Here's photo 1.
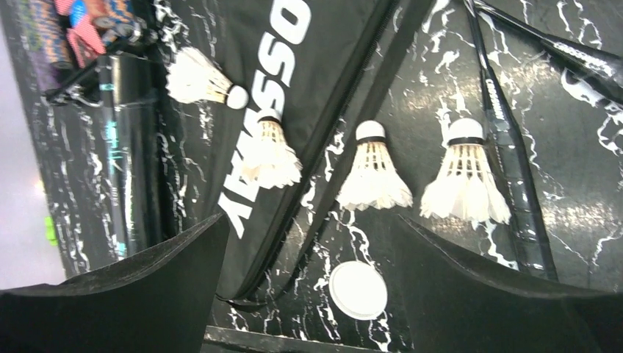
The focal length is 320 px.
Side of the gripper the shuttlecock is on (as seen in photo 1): right
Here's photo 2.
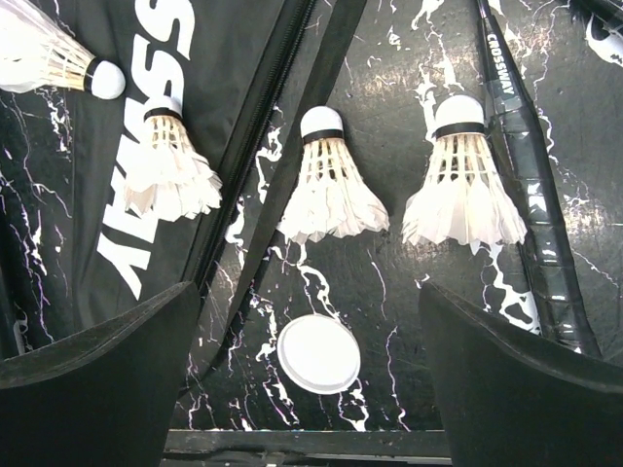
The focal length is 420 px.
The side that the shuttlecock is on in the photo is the left.
